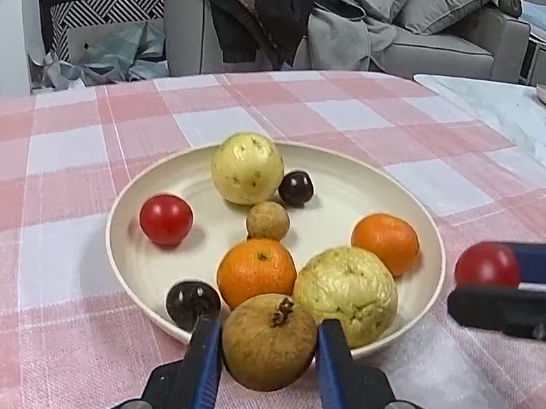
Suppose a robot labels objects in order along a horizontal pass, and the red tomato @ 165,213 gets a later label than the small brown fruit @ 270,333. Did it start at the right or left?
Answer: right
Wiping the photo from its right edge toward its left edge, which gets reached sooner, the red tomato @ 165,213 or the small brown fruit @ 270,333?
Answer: the small brown fruit
